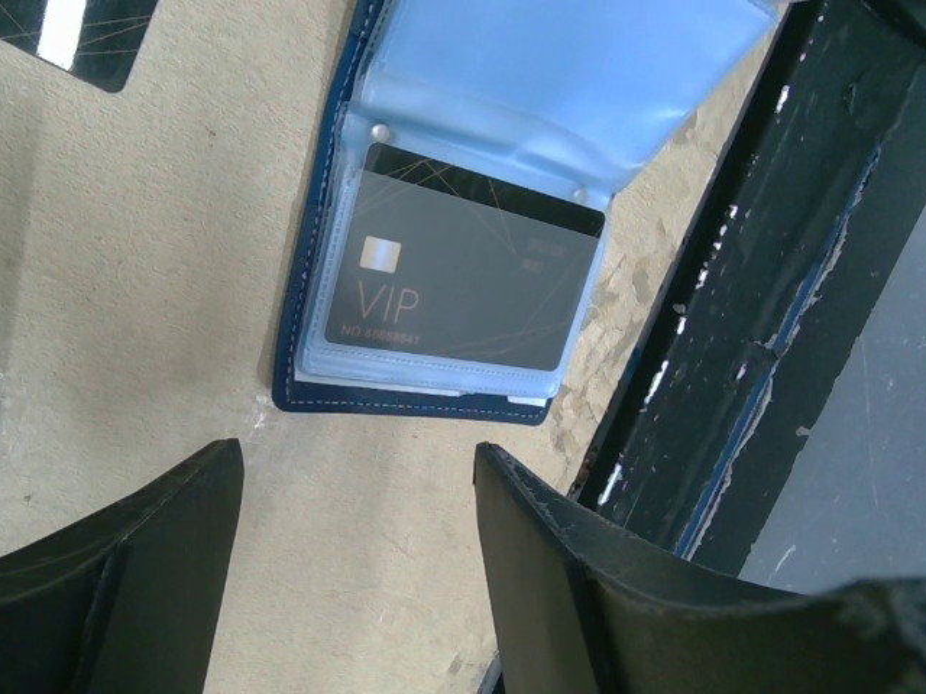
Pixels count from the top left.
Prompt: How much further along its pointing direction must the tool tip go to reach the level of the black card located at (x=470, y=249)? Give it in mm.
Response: ~61 mm.

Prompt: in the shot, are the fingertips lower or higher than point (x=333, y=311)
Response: Lower.

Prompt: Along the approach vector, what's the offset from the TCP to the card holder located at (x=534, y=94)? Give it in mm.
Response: ~83 mm.

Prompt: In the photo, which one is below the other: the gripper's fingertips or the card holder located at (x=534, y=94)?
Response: The gripper's fingertips.

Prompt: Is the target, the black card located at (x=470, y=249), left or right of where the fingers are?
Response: Right.

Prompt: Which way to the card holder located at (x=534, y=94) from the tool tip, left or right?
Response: Right.

